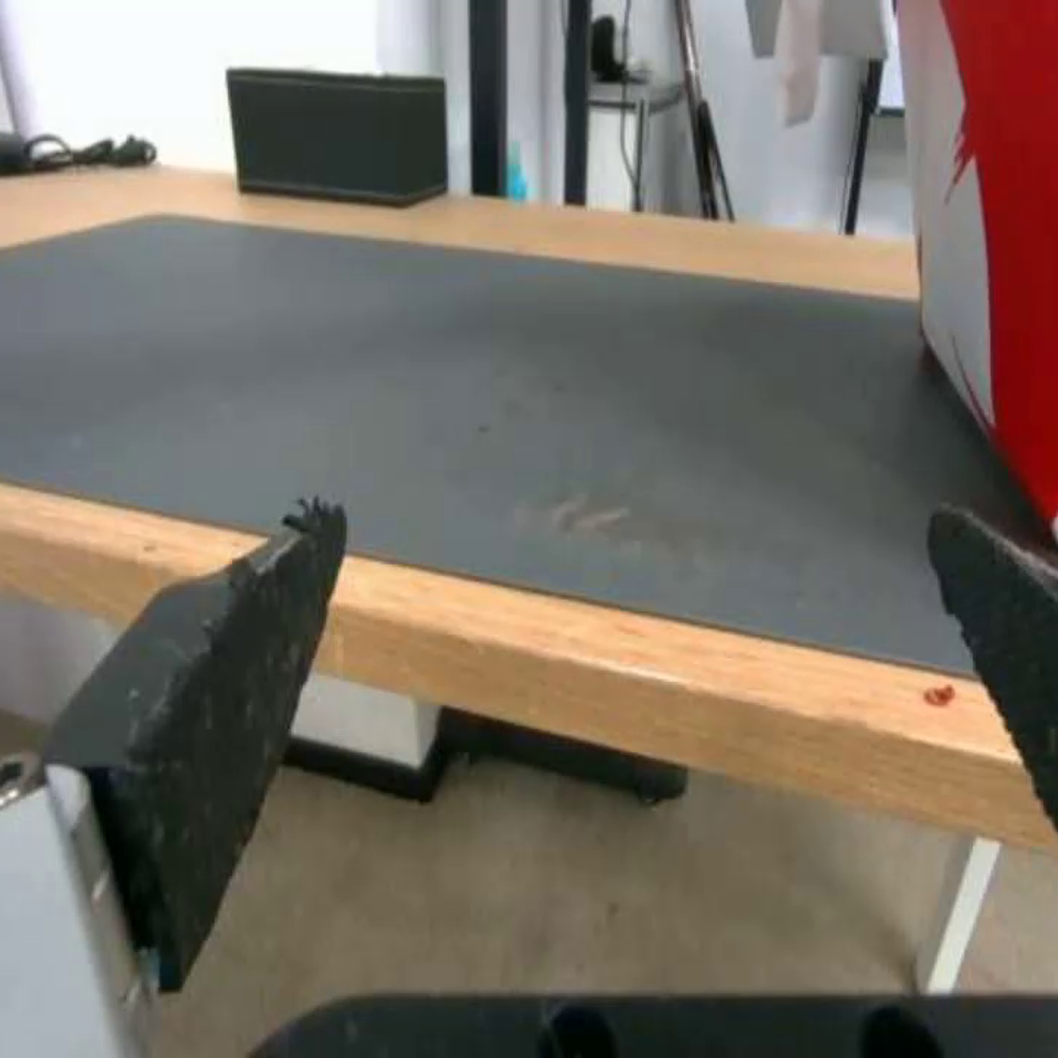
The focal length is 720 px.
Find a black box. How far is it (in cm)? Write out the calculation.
Location: (351, 137)
Edge pixels: (232, 132), (445, 143)
Span in pixels = √((445 − 232)² + (143 − 132)²) = 213 px
Physical span ≈ 22.6 cm
Distance from the camera = focal length × physical span ÷ span in pixels = 720 × 22.6 ÷ 213 = 76.4 cm
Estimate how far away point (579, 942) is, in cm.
104.1
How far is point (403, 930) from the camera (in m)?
1.045
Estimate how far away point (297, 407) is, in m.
0.341
